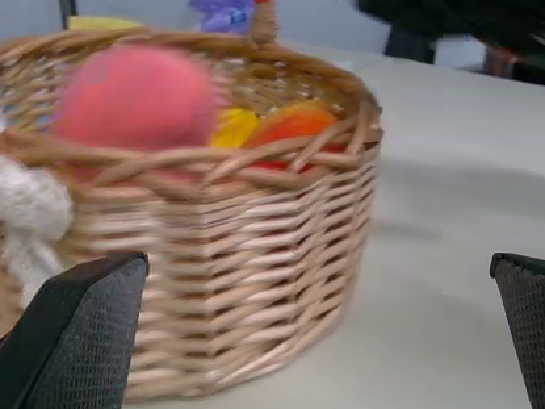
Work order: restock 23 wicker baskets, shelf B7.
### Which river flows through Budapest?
The Danube

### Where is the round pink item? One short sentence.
The round pink item is in the wicker basket.

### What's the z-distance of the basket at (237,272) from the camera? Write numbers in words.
Eighteen centimetres

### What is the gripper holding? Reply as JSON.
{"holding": null}

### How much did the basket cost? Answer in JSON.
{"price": null, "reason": "can't tell from the photo"}

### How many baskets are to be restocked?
23 baskets

